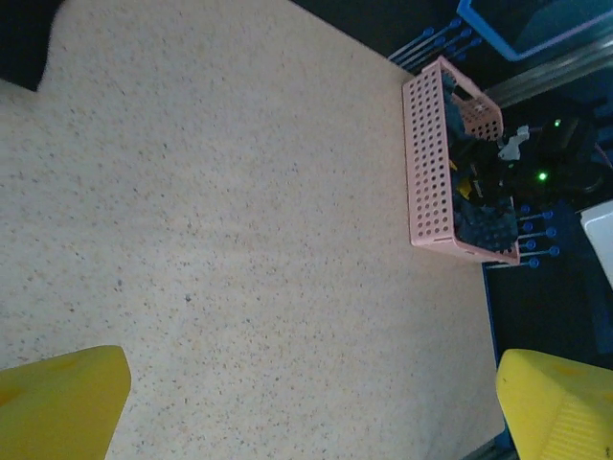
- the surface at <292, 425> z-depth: 412 millimetres
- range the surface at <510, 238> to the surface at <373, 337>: 382 millimetres
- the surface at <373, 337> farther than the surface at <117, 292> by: 201 millimetres
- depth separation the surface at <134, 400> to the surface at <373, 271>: 234 millimetres
